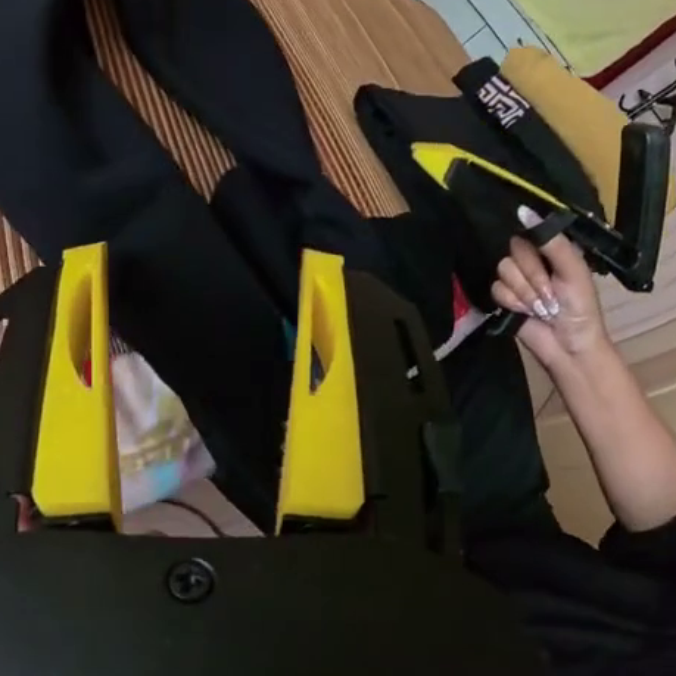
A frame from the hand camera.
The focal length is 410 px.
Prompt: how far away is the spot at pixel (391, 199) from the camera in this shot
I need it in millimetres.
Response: Approx. 557 millimetres.

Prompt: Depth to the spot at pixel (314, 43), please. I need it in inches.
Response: Approx. 22.9 inches.

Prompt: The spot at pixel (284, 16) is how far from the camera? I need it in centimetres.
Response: Approx. 55.3 centimetres.

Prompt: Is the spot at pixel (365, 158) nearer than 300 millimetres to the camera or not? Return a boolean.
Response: False

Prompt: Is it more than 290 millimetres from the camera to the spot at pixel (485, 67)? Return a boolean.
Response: True

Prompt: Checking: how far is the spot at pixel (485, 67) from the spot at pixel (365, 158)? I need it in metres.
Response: Approx. 0.343 metres.

